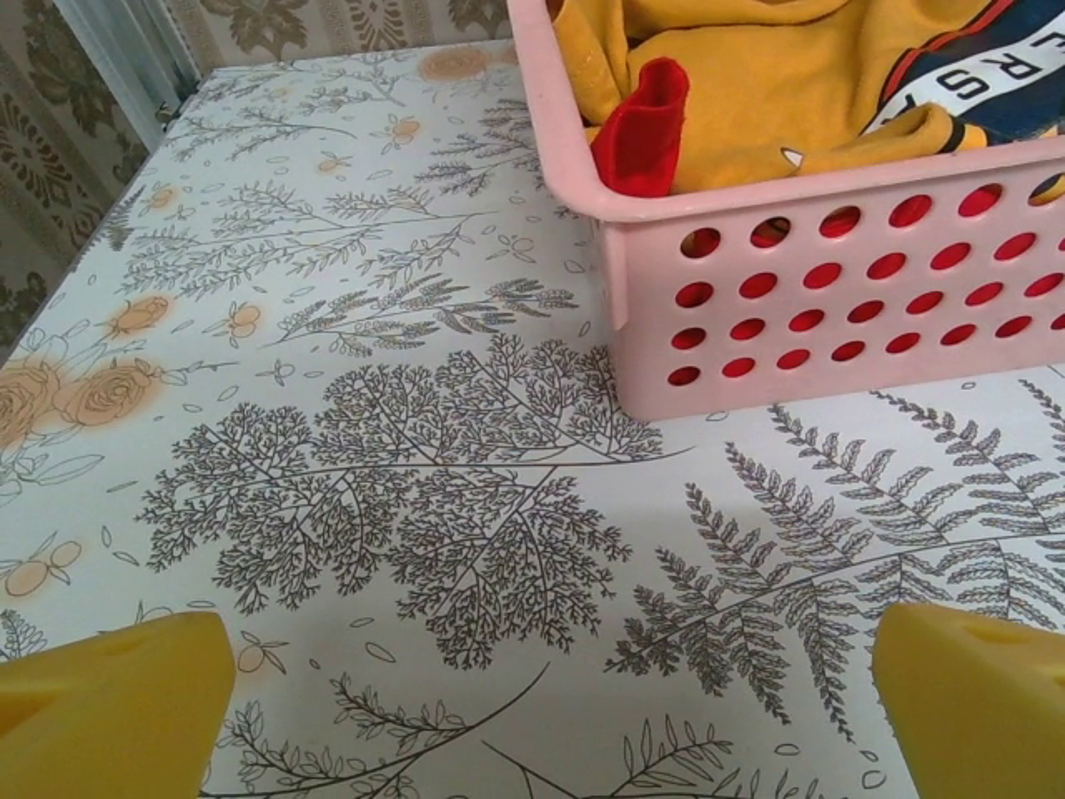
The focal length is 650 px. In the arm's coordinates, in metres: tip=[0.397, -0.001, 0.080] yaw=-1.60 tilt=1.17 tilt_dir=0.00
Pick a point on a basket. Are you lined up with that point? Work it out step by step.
Basket: at (937, 278)
Spot straight below the gripper: (578, 744)
Error right in the image ≈ 0.093 m
Error up in the image ≈ 0.084 m
Image right, in the arm's axes = (cos(yaw), sin(yaw)) = (cos(-1.60), sin(-1.60)) = (-0.029, -1.000)
Image up, in the arm's axes = (-sin(yaw), cos(yaw)) = (1.000, -0.029)
Move = error right * image right + error up * image up = 0.093 * (-0.029, -1.000) + 0.084 * (1.000, -0.029) = (0.081, -0.095) m
Goal = tip + move = (0.397, -0.001) + (0.081, -0.095) = (0.478, -0.096) m
Length of the move = sqrt(0.081^2 + (-0.095)^2) = 0.125 m
Lined up (within 0.02 m)? 0.125 >= 0.02, so no
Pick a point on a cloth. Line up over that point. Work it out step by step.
Cloth: at (807, 87)
Spot straight below the gripper: (578, 744)
Error right in the image ≈ 0.080 m
Error up in the image ≈ 0.154 m
Image right, in the arm's axes = (cos(yaw), sin(yaw)) = (cos(-1.60), sin(-1.60)) = (-0.029, -1.000)
Image up, in the arm's axes = (-sin(yaw), cos(yaw)) = (1.000, -0.029)
Move = error right * image right + error up * image up = 0.080 * (-0.029, -1.000) + 0.154 * (1.000, -0.029) = (0.152, -0.084) m
Goal = tip + move = (0.397, -0.001) + (0.152, -0.084) = (0.549, -0.085) m
Length of the move = sqrt(0.152^2 + (-0.084)^2) = 0.174 m
Lined up before moving (within 0.02 m)? 0.174 >= 0.02, so no
